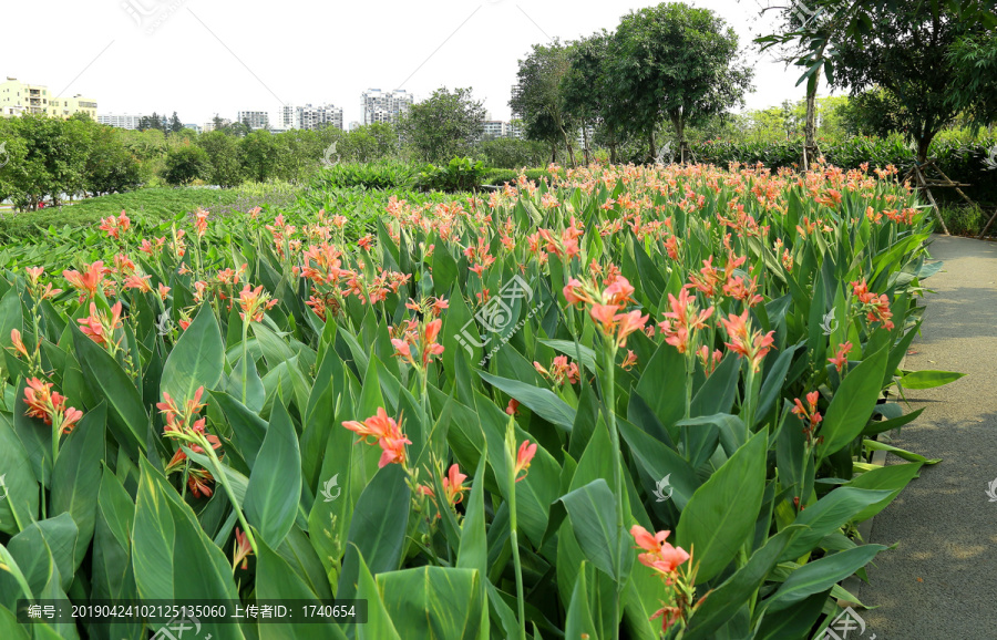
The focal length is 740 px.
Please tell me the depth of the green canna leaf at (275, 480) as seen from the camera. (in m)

1.8 m or so.

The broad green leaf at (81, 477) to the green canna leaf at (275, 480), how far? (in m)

That's roughly 0.5 m.

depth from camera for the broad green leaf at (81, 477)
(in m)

Roughly 1.9 m.

